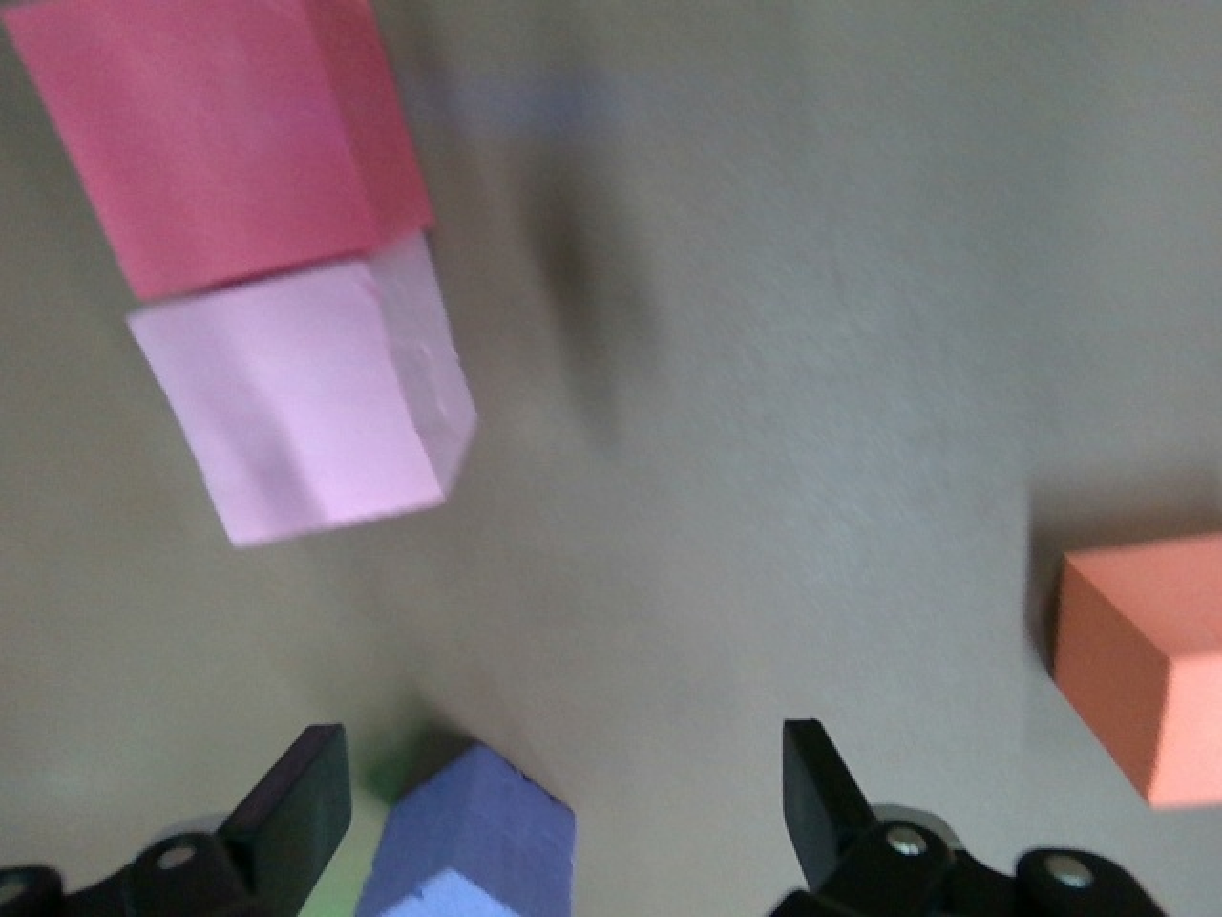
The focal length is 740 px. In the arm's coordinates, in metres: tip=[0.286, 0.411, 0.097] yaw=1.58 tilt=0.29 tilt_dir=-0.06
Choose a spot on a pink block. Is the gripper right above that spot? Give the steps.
Pink block: at (316, 386)
Where the gripper would land: (587, 516)
Offset right in the image ≈ -0.055 m
Offset up in the image ≈ 0.071 m
Image right, in the arm's axes = (cos(yaw), sin(yaw)) = (cos(1.58), sin(1.58)) = (-0.009, 1.000)
Image up, in the arm's axes = (-sin(yaw), cos(yaw)) = (-1.000, -0.009)
Move = offset right × image right + offset up × image up = -0.055 × (-0.009, 1.000) + 0.071 × (-1.000, -0.009) = (-0.071, -0.056) m
Target = tip + move = (0.286, 0.411) + (-0.071, -0.056) = (0.215, 0.355) m
Length of the move = √((-0.071)² + (-0.056)²) = 0.090 m
Lined up (within 0.02 m)? 0.090 ≥ 0.02, so no
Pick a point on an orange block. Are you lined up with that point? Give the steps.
Orange block: at (1138, 631)
Where the gripper would land: (587, 516)
Offset right in the image ≈ 0.169 m
Offset up in the image ≈ -0.018 m
Image right, in the arm's axes = (cos(yaw), sin(yaw)) = (cos(1.58), sin(1.58)) = (-0.009, 1.000)
Image up, in the arm's axes = (-sin(yaw), cos(yaw)) = (-1.000, -0.009)
Move = offset right × image right + offset up × image up = 0.169 × (-0.009, 1.000) + (-0.018) × (-1.000, -0.009) = (0.016, 0.169) m
Target = tip + move = (0.286, 0.411) + (0.016, 0.169) = (0.302, 0.580) m
Length of the move = √(0.016² + 0.169²) = 0.170 m
Lined up (within 0.02 m)? 0.170 ≥ 0.02, so no
